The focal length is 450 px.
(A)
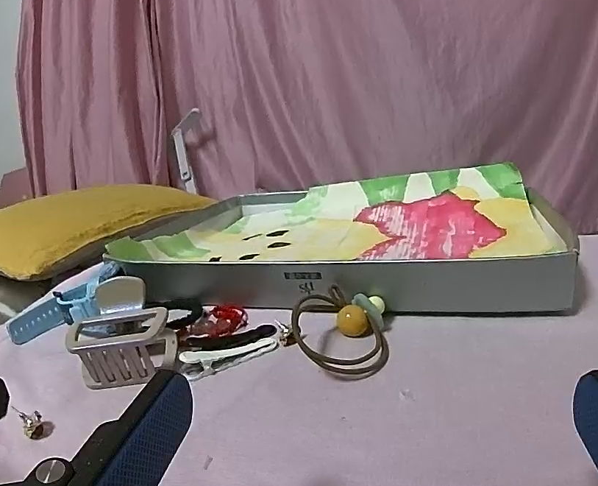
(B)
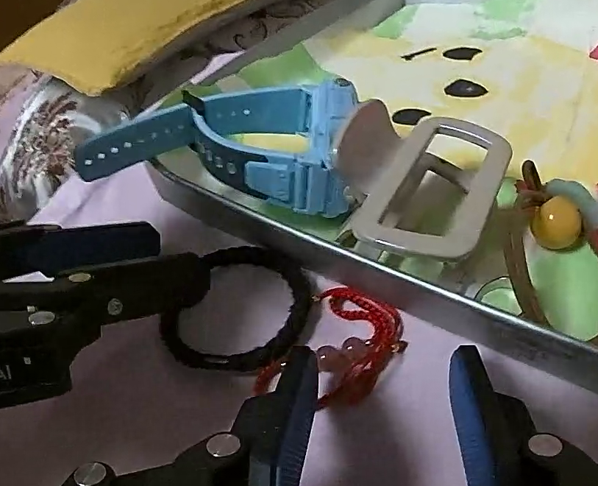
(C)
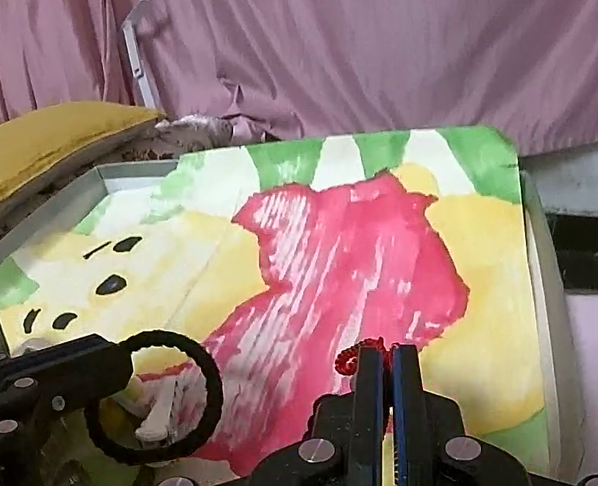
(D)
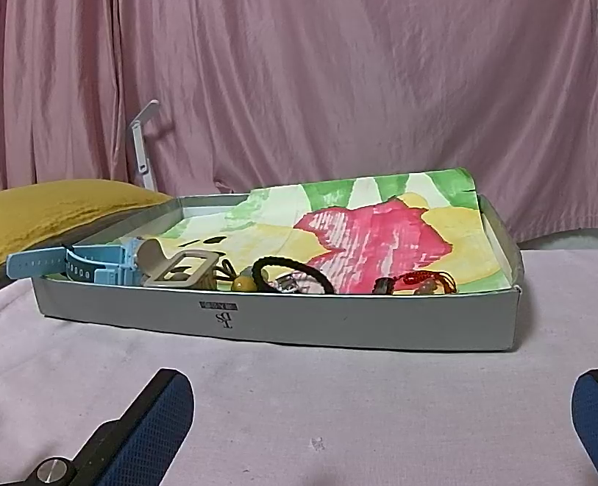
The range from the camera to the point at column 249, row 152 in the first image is 1540 millimeters.
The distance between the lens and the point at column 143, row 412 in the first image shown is 93 millimeters.
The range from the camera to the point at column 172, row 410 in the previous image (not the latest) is 172 millimeters.
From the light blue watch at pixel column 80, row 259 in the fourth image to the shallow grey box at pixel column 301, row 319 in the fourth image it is 168 millimeters.
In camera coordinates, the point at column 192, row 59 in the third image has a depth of 1298 millimeters.
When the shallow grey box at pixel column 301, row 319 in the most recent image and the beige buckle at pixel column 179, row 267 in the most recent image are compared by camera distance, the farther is the beige buckle.
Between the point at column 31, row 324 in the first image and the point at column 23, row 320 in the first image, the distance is 7 millimeters.
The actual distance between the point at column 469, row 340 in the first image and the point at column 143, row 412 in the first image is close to 185 millimeters.
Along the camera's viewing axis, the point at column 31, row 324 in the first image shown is 299 millimeters out.
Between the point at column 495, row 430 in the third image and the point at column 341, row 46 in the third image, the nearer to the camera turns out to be the point at column 495, row 430 in the third image.
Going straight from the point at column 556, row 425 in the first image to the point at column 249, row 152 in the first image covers 1468 millimeters.
